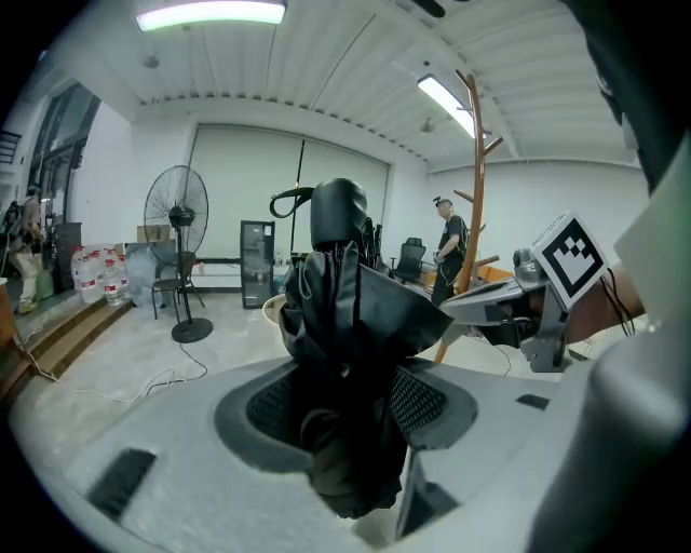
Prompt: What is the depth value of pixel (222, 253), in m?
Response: 2.20 m.

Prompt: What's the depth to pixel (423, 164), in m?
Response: Estimated at 3.13 m.

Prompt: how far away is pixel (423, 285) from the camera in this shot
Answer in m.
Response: The camera is 3.08 m from pixel (423, 285).

